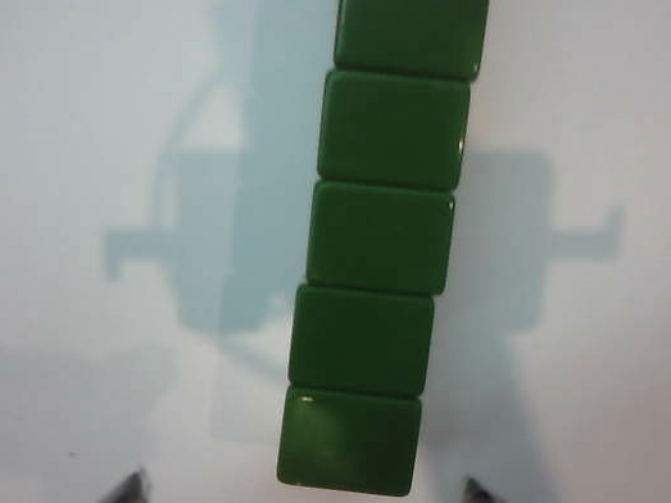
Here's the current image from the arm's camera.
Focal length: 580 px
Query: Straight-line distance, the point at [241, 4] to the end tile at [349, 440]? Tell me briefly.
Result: Somewhere around 15.8 cm.
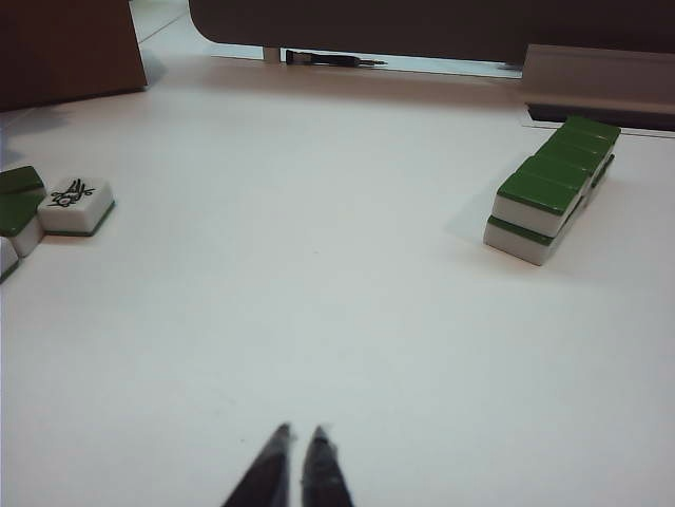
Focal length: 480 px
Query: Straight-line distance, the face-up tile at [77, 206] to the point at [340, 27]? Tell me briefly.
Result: Somewhere around 41.2 cm.
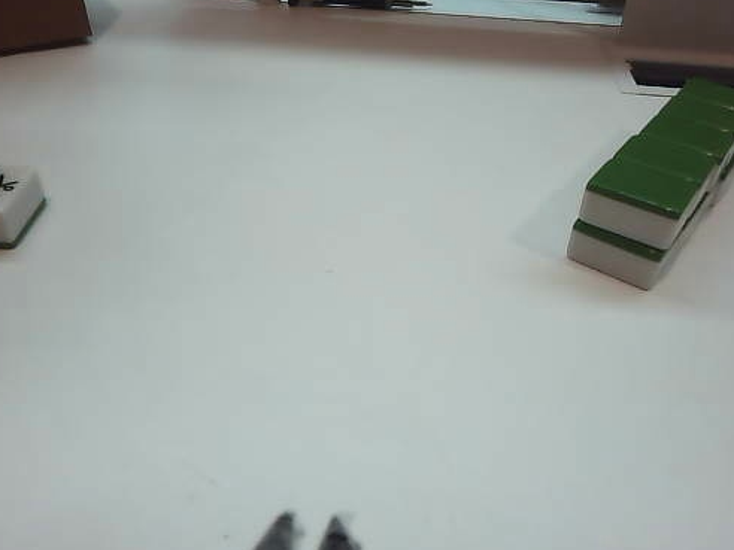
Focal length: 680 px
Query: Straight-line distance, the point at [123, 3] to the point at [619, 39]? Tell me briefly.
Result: Somewhere around 44.8 cm.
